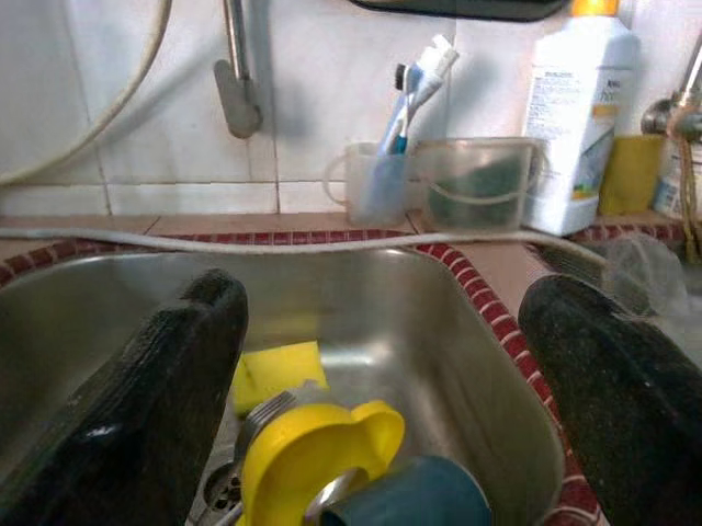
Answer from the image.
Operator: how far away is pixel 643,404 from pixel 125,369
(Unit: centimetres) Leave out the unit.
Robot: 7.6
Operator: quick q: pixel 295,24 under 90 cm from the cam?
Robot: Yes
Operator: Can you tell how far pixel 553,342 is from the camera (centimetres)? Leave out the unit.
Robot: 8.9
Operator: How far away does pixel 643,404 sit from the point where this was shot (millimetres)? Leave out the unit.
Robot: 64
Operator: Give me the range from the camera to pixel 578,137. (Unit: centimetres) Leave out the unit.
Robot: 41.3
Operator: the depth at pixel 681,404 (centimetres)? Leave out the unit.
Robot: 5.9
